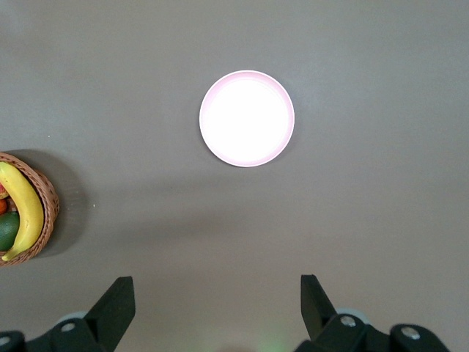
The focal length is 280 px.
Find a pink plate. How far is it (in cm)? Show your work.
Location: (248, 117)
Edge pixels: (213, 85), (281, 152)
Apparent size = √((281 − 213)² + (152 − 85)²) = 95 px
Actual size ≈ 19.7 cm
Depth = focal length × actual size ÷ apparent size = 280 × 19.7 ÷ 95 = 58.1 cm
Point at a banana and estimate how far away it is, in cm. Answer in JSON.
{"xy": [23, 209], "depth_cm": 57.0}
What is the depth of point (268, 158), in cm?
59.8
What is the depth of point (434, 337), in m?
0.09
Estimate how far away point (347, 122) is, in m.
0.61
